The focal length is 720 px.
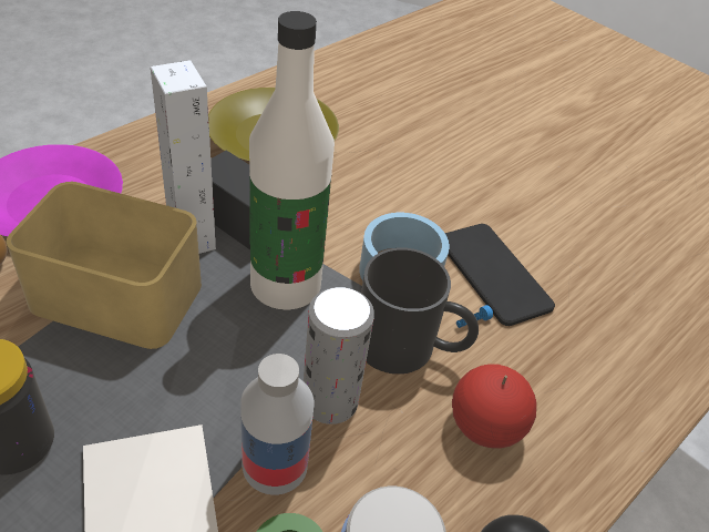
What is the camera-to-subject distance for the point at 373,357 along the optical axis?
0.698 m

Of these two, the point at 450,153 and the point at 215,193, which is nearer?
the point at 215,193

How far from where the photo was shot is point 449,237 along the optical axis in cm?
84.0

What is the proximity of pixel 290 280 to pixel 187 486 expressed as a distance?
8.70 inches

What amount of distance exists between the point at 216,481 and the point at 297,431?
11.3 cm

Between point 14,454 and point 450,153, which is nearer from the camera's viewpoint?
point 14,454

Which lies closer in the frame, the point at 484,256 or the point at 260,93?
the point at 484,256

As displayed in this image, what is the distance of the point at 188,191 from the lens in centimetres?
72.6

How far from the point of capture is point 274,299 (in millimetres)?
740

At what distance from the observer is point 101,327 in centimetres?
69.4

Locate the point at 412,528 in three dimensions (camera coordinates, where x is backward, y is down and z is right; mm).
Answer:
(-445, 161, 36)

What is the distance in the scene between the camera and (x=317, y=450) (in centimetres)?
63.9

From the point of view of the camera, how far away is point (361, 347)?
23.06 inches

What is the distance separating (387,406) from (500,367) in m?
0.113

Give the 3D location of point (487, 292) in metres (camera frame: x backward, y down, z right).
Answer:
(-0.785, 0.028, 0.144)

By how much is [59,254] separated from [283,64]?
1.115ft

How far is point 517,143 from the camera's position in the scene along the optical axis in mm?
1001

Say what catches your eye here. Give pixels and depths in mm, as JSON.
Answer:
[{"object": "box", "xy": [185, 144], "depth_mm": 685}, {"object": "phone", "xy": [497, 275], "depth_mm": 804}, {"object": "bottle", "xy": [290, 176], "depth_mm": 624}]
